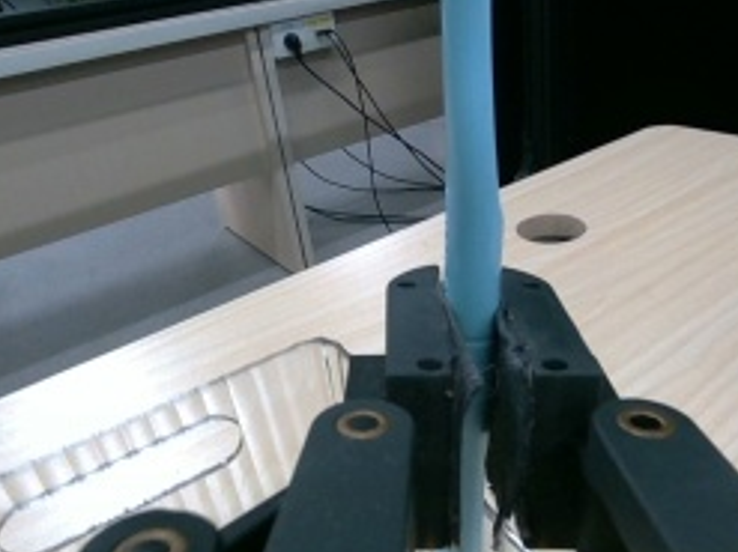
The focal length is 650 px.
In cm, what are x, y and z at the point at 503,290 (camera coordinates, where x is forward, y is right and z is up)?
(9.9, 2.1, -0.2)

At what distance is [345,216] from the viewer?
82.12 inches

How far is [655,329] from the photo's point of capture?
13.06 inches

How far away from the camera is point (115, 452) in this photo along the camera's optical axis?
14.7 centimetres

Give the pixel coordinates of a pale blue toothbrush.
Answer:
(467, 141)

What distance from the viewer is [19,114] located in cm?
139.2

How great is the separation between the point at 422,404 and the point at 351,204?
2.04 metres

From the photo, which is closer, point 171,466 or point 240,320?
point 171,466

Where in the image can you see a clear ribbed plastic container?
[79, 499]

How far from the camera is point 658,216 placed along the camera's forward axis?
0.45 metres

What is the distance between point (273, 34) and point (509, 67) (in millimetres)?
561

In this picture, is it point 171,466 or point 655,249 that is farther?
point 655,249

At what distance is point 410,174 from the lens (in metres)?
2.00

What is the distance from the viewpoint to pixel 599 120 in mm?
1373

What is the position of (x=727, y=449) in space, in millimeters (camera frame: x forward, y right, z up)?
(254, 146, -71)

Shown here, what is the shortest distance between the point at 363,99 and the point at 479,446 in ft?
5.61

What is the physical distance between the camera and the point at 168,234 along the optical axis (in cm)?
233.3

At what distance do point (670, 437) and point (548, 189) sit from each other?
47.8 cm

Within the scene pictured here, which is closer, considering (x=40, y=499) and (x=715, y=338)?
(x=40, y=499)
